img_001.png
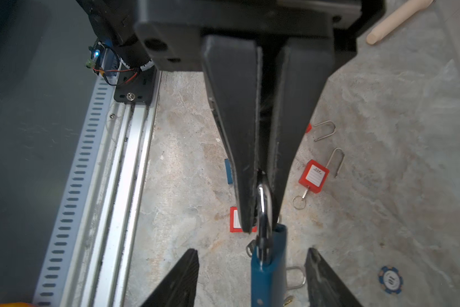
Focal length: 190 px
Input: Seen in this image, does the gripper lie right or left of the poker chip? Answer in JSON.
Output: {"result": "left"}
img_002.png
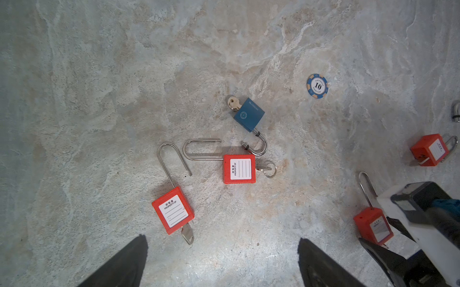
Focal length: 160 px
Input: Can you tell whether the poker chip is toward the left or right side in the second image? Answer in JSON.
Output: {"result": "right"}
